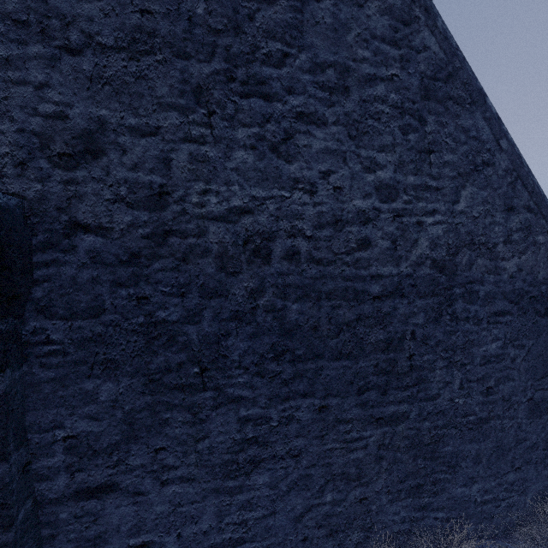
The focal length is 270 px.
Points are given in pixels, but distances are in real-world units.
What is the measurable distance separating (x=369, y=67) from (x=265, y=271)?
1.85 meters

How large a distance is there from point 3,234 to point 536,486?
5.41 m

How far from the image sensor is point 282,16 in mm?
2004

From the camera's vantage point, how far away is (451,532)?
283cm

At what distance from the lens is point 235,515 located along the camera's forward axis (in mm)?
2264

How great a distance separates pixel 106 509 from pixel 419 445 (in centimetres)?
274

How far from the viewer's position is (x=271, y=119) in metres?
2.05

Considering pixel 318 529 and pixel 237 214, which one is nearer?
pixel 237 214

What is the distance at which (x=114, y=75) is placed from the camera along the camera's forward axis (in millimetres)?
1765

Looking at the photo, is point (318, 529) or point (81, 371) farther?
point (318, 529)

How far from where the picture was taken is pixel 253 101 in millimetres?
2000

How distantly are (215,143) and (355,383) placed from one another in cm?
229

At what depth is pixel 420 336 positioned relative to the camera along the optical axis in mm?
2596

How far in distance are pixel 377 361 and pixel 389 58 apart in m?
2.58

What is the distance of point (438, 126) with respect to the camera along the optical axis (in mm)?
2430

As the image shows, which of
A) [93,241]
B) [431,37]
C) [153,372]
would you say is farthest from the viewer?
[431,37]

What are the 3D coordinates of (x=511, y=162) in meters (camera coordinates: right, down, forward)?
(2.33, -1.09, 2.68)

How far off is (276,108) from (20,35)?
1.59 metres

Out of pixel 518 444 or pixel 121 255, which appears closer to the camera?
pixel 121 255

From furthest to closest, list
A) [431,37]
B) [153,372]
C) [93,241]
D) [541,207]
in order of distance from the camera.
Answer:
[541,207] → [431,37] → [153,372] → [93,241]

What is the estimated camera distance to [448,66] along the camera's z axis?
7.89 ft

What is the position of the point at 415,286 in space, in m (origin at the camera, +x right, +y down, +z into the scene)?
(1.31, 0.11, 2.53)

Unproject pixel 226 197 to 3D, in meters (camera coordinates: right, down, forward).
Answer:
(-0.35, -0.56, 2.01)
